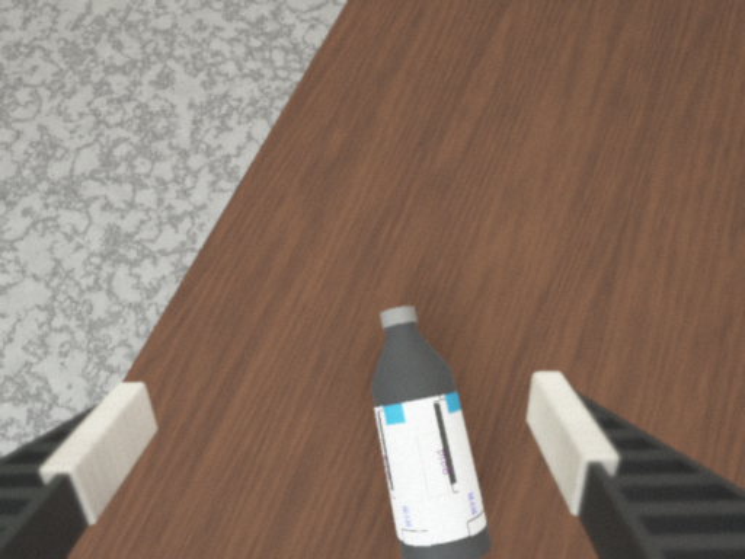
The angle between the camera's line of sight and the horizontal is 75 degrees.
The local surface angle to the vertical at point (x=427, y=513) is 70 degrees.
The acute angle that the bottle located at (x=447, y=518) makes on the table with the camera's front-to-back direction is 14 degrees.
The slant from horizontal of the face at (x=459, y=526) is 15 degrees.
